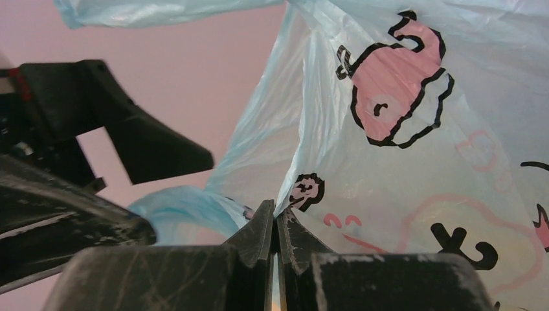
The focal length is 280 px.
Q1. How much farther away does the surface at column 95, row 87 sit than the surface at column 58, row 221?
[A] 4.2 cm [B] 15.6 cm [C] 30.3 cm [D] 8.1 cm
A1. D

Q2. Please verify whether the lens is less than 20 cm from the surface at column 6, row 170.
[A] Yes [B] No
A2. A

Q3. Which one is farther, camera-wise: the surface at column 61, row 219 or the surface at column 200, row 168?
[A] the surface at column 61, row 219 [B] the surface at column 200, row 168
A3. B

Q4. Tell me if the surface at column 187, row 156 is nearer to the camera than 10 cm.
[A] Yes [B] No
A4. B

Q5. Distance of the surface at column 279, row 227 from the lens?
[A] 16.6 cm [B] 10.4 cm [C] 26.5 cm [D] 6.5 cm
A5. B

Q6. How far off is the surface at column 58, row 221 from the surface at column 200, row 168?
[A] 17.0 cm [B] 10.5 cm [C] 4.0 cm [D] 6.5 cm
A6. B

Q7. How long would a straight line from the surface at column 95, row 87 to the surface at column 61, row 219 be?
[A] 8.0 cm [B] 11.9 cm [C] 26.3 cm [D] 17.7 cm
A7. B

